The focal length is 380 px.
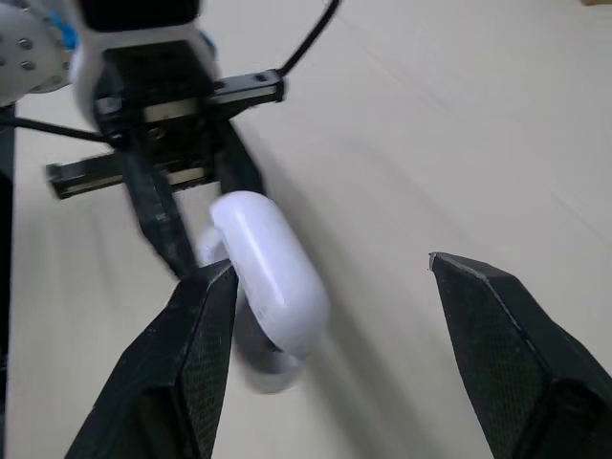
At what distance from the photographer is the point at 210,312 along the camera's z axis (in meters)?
0.075

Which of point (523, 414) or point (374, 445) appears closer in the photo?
point (523, 414)

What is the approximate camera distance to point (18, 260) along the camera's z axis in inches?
12.21

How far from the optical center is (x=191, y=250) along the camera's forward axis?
12.4cm

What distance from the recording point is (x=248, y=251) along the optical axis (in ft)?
0.298

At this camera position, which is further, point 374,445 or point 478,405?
point 374,445

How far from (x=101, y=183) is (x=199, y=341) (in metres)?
0.116

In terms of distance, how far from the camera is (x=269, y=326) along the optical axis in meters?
0.083

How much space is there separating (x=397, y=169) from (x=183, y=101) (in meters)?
0.205

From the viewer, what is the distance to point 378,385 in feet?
0.712

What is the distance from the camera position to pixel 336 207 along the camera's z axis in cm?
29.6

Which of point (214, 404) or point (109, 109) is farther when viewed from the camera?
point (109, 109)

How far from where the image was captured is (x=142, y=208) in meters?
0.132

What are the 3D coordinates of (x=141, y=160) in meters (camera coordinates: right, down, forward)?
(-0.064, -0.027, 0.142)

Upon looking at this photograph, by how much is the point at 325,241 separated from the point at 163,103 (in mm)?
162

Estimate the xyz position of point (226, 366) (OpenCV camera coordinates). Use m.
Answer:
(-0.018, 0.030, 0.081)

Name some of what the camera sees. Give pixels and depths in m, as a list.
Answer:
- case [269,278]: 0.085 m

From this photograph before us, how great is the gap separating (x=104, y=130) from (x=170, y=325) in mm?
111
